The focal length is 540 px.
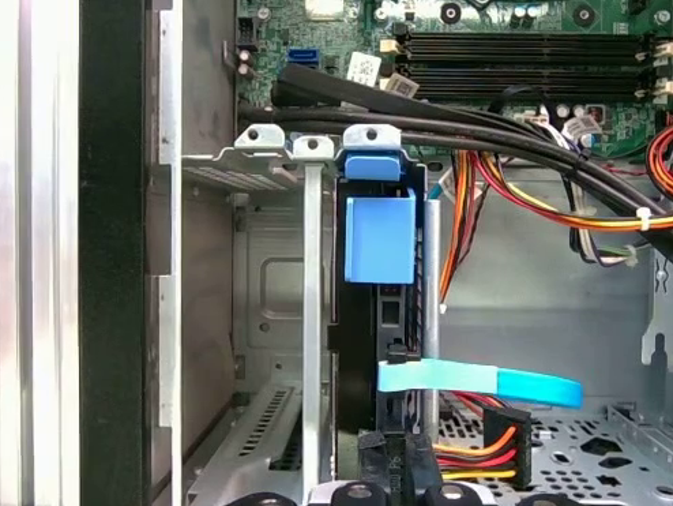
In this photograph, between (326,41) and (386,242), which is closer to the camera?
(386,242)

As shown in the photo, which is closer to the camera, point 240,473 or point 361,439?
point 361,439

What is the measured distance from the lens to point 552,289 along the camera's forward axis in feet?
1.03

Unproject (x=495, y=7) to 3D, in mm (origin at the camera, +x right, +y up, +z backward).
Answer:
(89, 138, -295)

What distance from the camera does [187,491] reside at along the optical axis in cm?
18.1

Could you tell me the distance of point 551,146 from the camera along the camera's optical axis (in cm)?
23.7

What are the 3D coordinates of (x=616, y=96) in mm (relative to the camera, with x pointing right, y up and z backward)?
(154, 86, -287)

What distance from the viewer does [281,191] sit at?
1.042 feet

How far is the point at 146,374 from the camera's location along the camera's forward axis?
15.5cm

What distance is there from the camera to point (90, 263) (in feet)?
0.50

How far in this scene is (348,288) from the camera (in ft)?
0.56

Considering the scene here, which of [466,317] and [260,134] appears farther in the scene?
[466,317]

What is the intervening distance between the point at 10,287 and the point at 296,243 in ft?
0.58

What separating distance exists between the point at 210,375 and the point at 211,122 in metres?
0.12

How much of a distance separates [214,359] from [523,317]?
0.585 ft

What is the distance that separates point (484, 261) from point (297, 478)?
17.5cm

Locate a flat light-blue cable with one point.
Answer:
[487,386]

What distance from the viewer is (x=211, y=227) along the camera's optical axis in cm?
27.7
